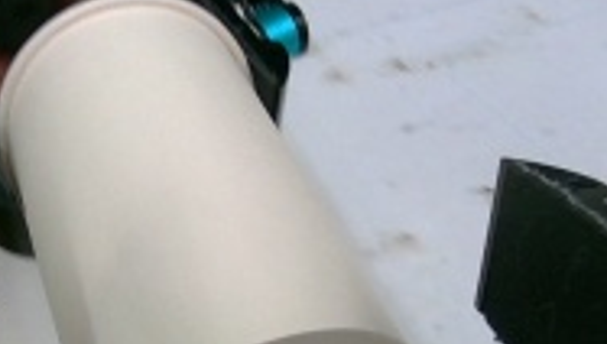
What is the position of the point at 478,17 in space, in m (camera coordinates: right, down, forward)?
(0.106, -0.095, 0.479)

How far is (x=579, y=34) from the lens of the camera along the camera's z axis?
0.46 metres

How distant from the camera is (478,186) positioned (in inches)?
13.67

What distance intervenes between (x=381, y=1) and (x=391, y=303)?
268 mm

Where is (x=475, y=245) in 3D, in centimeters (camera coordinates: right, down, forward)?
(7.2, 3.2, 31.7)

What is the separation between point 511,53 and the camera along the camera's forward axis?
1.449 ft

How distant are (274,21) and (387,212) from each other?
0.17 meters

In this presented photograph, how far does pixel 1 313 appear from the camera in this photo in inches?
11.32

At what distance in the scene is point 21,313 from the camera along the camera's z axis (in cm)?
28.8

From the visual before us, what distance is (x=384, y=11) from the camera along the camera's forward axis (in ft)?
1.61

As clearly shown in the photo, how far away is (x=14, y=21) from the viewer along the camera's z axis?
0.652ft

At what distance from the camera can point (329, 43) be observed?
0.46 meters

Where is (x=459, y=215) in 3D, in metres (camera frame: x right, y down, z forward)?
(0.068, 0.020, 0.332)

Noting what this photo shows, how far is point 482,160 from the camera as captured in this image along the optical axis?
1.193 feet
